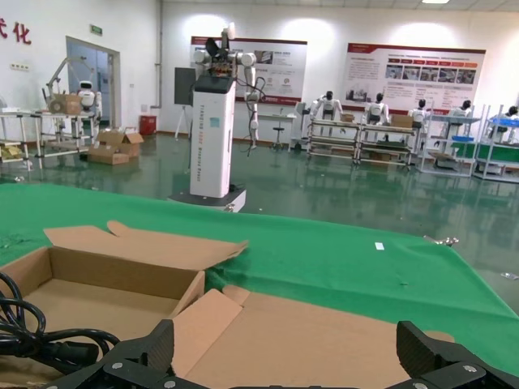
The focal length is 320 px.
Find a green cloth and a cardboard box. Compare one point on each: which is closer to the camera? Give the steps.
Green cloth: at (318, 262), depth ~ 60.9 cm
Cardboard box: at (399, 121), depth ~ 560.3 cm
Compare the depths: 60.9 < 560.3
Answer: green cloth
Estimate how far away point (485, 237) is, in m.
2.939
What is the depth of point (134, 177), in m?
4.068
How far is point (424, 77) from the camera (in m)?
5.828
